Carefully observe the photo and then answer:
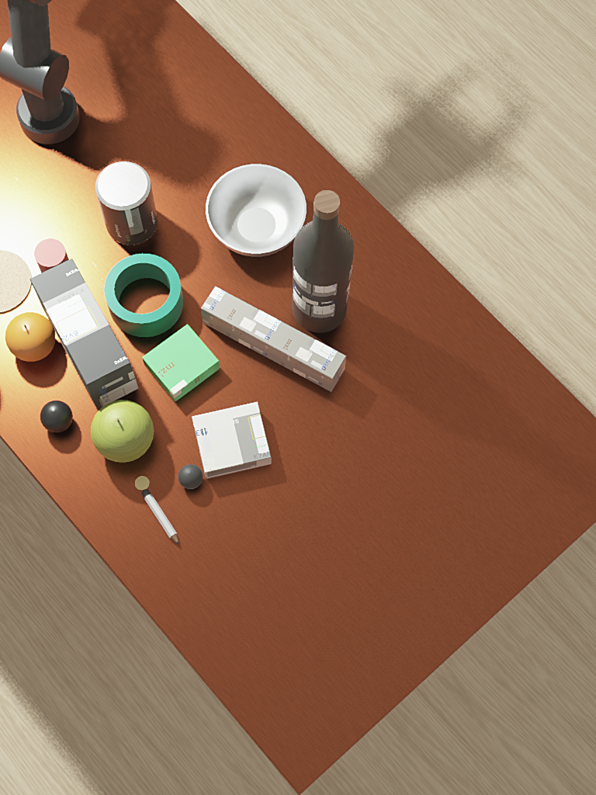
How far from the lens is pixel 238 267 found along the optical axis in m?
1.73

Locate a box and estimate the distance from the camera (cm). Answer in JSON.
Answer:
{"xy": [231, 440], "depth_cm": 161.3}

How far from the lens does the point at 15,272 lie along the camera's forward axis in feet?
5.64

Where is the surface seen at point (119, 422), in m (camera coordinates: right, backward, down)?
(-0.227, -1.571, 0.032)

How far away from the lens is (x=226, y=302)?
165.6 centimetres

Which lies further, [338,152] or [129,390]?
[338,152]

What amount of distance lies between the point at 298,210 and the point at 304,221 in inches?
1.20

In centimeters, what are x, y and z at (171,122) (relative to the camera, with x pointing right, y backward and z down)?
(-18.5, -181.0, -40.4)

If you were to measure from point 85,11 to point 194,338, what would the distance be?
0.58m

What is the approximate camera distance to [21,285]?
1.71 meters

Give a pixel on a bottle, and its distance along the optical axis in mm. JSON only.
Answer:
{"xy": [322, 267], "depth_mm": 1516}

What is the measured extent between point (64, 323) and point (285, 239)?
33.9 cm

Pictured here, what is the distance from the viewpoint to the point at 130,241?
1.73 meters

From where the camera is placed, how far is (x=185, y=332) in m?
1.67

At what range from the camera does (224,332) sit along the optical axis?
5.539 ft

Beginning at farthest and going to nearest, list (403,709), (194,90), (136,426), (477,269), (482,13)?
1. (482,13)
2. (477,269)
3. (403,709)
4. (194,90)
5. (136,426)

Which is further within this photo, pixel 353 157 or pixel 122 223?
pixel 353 157

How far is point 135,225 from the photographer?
1.69 m

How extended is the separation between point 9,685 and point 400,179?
51.92 inches
